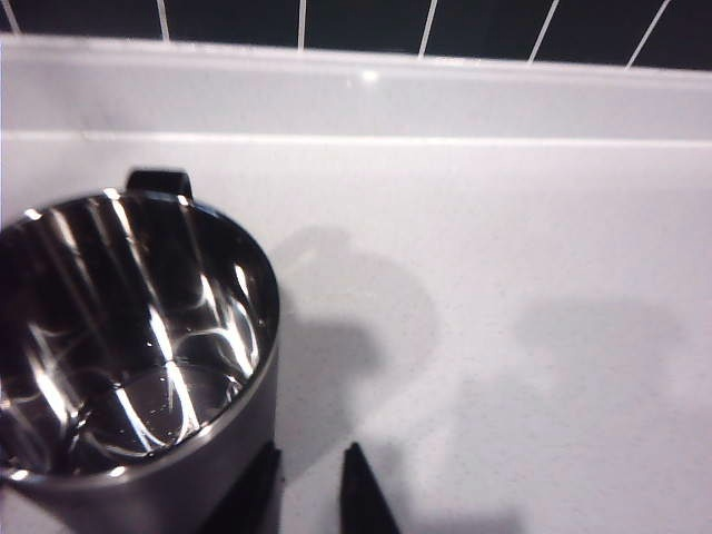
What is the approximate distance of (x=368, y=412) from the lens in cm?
24.0

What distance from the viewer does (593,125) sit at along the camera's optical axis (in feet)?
1.243

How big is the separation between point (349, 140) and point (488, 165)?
0.329ft

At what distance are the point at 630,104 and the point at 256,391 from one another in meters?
0.359

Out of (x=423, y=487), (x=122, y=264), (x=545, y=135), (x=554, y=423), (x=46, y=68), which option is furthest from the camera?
(x=545, y=135)

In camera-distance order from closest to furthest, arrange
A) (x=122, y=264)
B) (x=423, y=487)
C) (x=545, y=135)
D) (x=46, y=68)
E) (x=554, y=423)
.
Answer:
(x=122, y=264), (x=423, y=487), (x=554, y=423), (x=46, y=68), (x=545, y=135)

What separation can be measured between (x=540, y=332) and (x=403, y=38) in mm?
196

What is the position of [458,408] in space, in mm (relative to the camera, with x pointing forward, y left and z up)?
(247, -47, -70)

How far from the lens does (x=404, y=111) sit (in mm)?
341

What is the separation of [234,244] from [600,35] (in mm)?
306

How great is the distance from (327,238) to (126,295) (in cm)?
13.9

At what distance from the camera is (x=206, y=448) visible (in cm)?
12.1

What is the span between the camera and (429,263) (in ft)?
0.981

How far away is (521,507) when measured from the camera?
224mm

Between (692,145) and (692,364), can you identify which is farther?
(692,145)

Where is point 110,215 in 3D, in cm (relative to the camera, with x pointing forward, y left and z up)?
(15.5, 7.7, 1.5)

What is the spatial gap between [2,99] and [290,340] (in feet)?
0.720

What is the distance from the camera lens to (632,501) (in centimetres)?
23.3

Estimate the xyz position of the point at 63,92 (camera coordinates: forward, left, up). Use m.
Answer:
(0.293, 0.172, 0.100)

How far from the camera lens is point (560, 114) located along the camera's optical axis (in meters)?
0.366

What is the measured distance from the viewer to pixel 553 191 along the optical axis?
353 mm

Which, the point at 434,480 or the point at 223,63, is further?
the point at 223,63

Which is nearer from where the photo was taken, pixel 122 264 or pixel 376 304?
pixel 122 264
